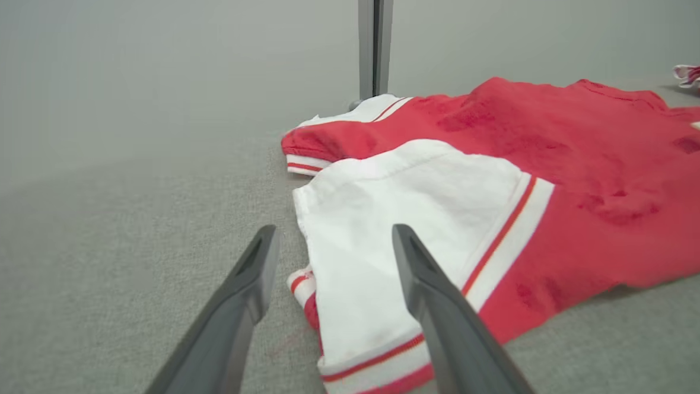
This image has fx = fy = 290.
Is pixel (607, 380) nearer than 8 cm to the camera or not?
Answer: no
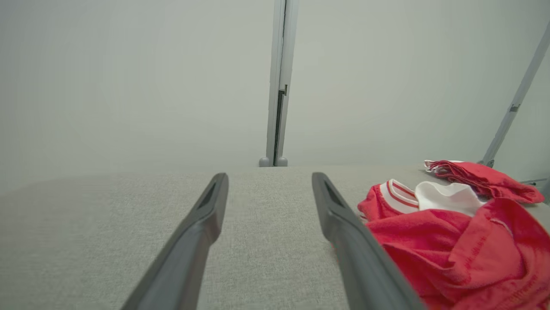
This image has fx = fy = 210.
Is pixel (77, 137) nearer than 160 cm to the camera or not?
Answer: yes
